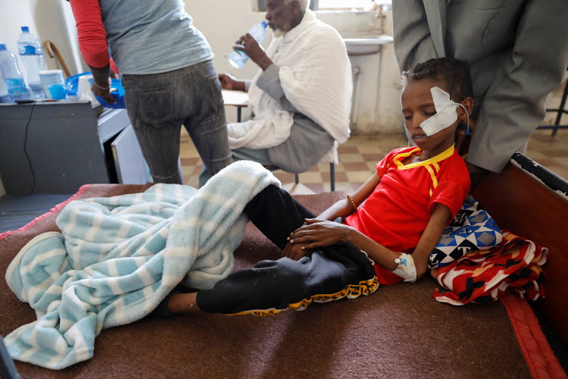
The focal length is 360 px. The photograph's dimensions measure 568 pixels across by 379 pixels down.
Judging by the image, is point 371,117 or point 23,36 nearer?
point 23,36

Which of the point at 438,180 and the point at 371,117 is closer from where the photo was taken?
the point at 438,180

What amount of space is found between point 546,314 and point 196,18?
3124 mm

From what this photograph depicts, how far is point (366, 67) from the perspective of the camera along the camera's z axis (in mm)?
3281

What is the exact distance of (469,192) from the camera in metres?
1.14

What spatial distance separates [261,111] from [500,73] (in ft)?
3.60

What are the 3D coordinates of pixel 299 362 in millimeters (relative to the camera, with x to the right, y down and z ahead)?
(33, 367, 767)

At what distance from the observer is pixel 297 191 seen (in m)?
2.47

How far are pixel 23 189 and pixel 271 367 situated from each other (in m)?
1.82

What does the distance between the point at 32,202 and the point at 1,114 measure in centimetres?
45

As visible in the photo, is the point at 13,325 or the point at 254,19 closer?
the point at 13,325

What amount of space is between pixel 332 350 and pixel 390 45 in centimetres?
300

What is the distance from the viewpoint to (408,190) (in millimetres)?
997

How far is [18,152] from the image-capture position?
182cm

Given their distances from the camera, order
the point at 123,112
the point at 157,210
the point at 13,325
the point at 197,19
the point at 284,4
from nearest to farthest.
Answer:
the point at 13,325 < the point at 157,210 < the point at 284,4 < the point at 123,112 < the point at 197,19

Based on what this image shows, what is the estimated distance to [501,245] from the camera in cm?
89

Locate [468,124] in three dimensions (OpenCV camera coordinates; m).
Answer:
(0.51, -0.18, 1.00)

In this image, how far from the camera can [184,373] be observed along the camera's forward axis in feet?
2.45

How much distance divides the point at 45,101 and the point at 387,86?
106 inches

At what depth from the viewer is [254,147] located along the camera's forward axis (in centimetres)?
168

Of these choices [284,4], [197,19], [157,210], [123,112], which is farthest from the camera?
[197,19]

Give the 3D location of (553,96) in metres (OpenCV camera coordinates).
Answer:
(2.50, -0.86, 3.37)

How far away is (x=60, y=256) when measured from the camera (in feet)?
3.22
